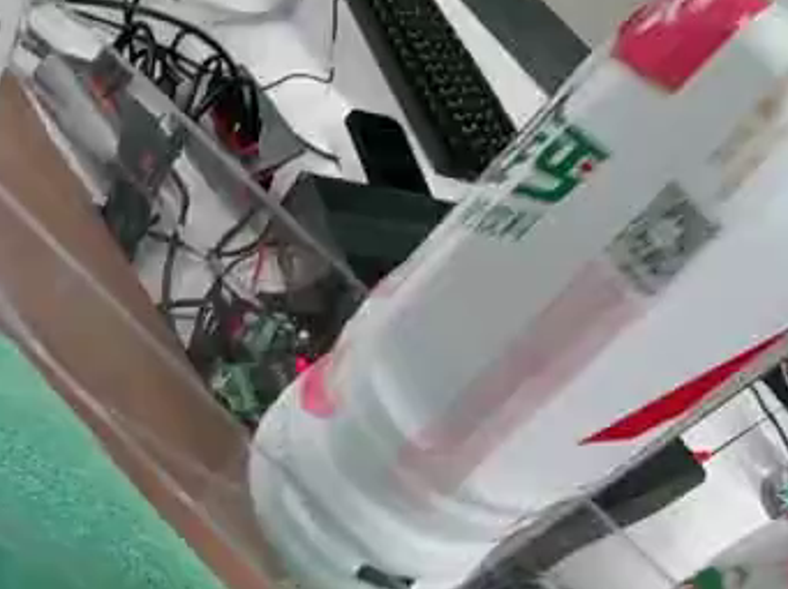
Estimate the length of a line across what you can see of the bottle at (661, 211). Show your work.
Physical size ≈ 5.9 cm
Edge pixels: (556, 97), (785, 345)
Apparent size = √((785 − 556)² + (345 − 97)²) = 338 px
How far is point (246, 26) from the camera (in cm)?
80.0
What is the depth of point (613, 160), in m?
0.143
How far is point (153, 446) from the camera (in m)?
0.224
